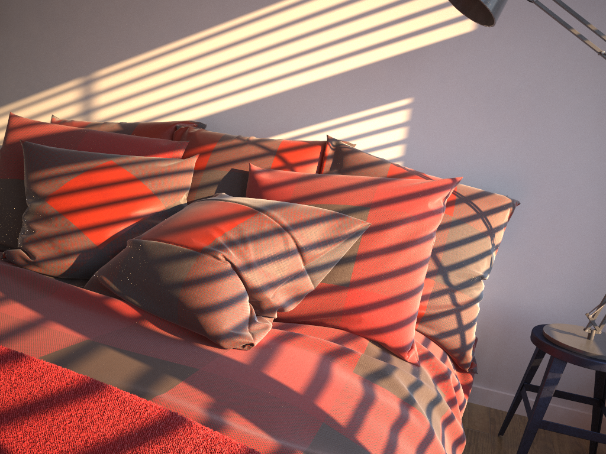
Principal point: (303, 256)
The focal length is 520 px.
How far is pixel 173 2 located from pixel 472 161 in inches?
58.8

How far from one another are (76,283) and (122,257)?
0.87 feet

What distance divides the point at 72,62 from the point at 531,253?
2297 mm

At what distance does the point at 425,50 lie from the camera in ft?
6.77

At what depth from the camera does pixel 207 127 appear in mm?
2411

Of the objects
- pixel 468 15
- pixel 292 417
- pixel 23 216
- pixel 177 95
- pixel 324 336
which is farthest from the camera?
pixel 177 95

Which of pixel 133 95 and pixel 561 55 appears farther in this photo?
pixel 133 95

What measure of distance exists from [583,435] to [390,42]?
1.58 meters

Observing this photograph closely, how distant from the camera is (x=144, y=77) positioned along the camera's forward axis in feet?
8.09

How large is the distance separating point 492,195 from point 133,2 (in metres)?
1.82

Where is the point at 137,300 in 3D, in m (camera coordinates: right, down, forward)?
(-0.43, 0.12, 1.37)

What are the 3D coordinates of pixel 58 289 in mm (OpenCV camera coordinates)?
(-673, 93, 1444)

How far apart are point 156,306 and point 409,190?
828 mm

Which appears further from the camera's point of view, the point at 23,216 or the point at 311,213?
the point at 23,216

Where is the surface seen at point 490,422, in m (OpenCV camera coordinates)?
(0.75, 0.67, 2.09)

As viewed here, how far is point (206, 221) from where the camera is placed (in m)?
1.43

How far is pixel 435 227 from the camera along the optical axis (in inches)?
63.2

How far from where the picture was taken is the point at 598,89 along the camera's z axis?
1906 millimetres

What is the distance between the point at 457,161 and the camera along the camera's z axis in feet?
6.89

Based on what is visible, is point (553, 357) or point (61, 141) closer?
point (553, 357)

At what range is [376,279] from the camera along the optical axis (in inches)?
58.3

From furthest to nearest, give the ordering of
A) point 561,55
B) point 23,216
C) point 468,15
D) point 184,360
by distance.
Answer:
1. point 561,55
2. point 23,216
3. point 468,15
4. point 184,360

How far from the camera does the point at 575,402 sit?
83.6 inches
